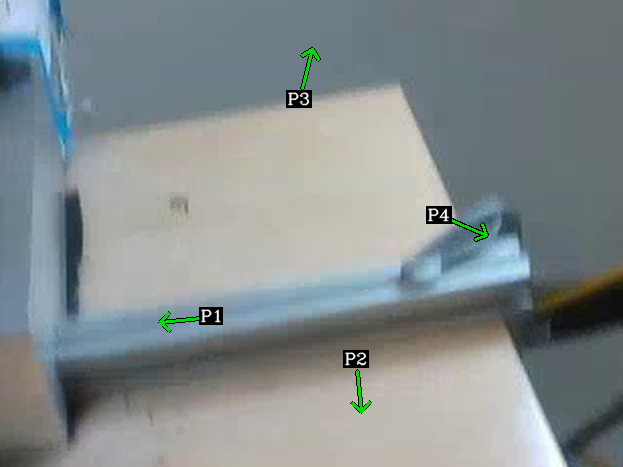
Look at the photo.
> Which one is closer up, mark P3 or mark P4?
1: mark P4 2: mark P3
1
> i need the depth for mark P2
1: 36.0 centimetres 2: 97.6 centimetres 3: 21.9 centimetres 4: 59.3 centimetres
4
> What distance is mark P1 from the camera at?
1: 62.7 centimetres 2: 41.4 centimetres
1
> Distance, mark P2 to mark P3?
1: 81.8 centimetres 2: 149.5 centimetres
1
